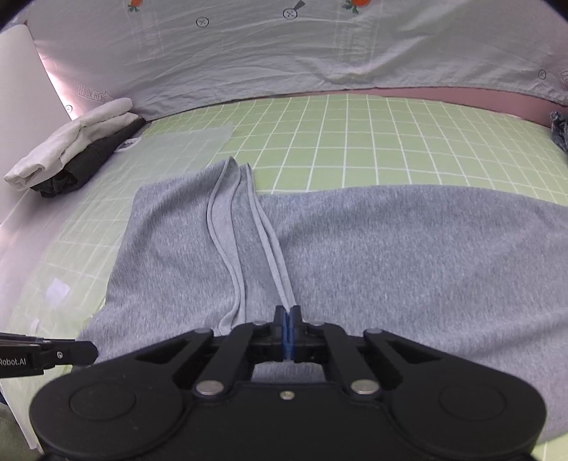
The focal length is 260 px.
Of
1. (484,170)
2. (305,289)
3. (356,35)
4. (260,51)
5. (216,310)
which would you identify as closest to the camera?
(216,310)

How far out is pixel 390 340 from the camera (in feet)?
0.27

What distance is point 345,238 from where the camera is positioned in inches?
8.85

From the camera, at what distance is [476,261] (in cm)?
18.7

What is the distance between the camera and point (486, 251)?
7.51 inches

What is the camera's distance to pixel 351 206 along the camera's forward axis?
234 millimetres

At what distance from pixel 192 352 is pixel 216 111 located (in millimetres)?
572

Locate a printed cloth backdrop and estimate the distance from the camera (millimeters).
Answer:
[284,53], 447 millimeters

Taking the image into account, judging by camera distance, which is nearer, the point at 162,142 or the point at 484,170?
the point at 484,170

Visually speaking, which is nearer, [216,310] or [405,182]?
[216,310]

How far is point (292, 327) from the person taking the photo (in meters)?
0.11

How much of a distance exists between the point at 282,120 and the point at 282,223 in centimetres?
27.2

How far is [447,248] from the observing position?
20.5 centimetres

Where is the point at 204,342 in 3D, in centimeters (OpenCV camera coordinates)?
(-2.8, 3.2, 8.1)

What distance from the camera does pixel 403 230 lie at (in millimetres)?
222

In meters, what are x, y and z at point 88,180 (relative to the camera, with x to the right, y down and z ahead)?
(-0.446, -0.148, 0.452)

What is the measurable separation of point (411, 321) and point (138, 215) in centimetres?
26.9

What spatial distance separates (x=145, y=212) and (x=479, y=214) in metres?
0.33
